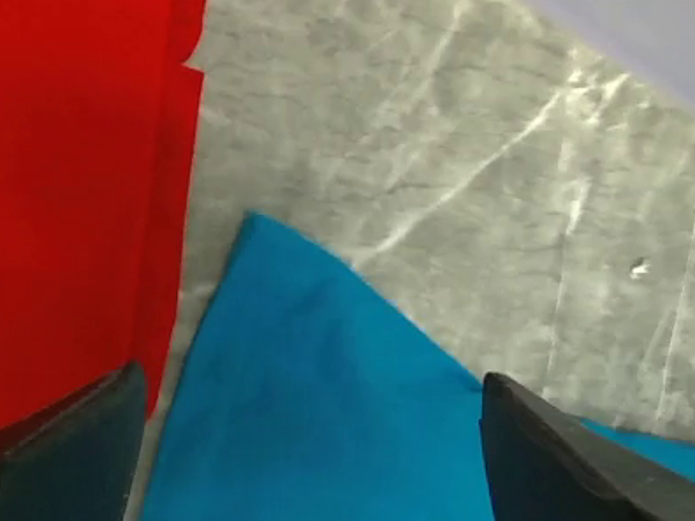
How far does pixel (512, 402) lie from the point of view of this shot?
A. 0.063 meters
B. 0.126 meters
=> B
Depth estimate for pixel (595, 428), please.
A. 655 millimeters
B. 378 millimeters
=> B
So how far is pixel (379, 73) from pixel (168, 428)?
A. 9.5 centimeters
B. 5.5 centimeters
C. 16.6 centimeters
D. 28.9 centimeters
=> C
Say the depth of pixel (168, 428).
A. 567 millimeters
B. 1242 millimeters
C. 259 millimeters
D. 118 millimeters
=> C
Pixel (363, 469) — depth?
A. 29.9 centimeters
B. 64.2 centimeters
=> A
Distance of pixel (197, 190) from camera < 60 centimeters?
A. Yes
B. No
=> A
